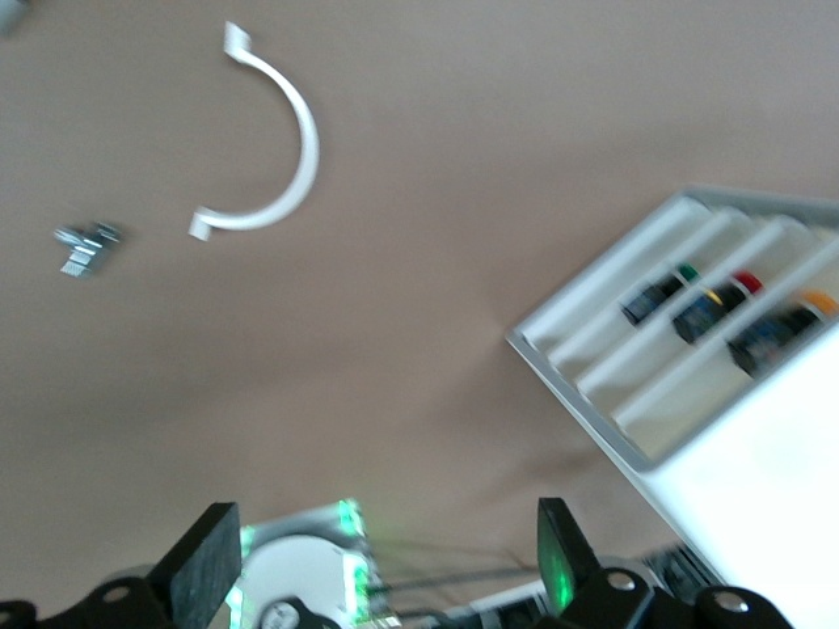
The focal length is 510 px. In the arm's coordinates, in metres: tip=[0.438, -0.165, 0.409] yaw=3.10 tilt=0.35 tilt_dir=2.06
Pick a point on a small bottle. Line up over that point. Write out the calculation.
Small bottle: at (816, 303)
Going straight down, the gripper lands at: (341, 236)
Offset right in the image ~ 0.363 m
Offset up in the image ~ -0.027 m
Image right, in the arm's axes = (cos(yaw), sin(yaw)) = (cos(3.10), sin(3.10)) = (-0.999, 0.042)
Image up, in the arm's axes = (-sin(yaw), cos(yaw)) = (-0.042, -0.999)
Move = offset right * image right + offset up * image up = 0.363 * (-0.999, 0.042) + (-0.027) * (-0.042, -0.999) = (-0.362, 0.042) m
Target = tip + move = (0.438, -0.165) + (-0.362, 0.042) = (0.076, -0.123) m
Length of the move = sqrt((-0.362)**2 + 0.042**2) = 0.364 m
Lined up already (within 0.02 m)? 0.364 >= 0.02, so no
